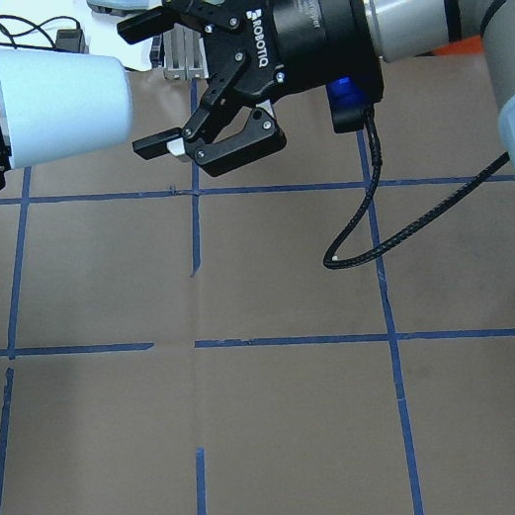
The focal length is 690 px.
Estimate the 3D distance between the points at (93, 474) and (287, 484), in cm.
22.9
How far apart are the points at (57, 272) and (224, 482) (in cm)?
36.8
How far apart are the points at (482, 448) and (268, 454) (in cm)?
25.0
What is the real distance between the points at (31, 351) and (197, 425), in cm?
24.0
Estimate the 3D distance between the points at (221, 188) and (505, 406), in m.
0.473
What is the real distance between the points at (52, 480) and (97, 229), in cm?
35.5
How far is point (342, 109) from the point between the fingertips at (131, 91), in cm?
15.4
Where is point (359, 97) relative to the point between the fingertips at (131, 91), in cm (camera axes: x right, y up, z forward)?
16.6, -0.5, -0.1
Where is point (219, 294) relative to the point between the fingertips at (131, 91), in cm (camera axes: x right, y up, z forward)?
8.6, -11.2, 40.6
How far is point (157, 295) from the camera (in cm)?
91.6
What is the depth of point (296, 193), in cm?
97.3
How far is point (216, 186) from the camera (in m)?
0.985
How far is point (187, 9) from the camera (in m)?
0.474
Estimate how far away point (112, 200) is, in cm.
98.5
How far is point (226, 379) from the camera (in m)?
0.864
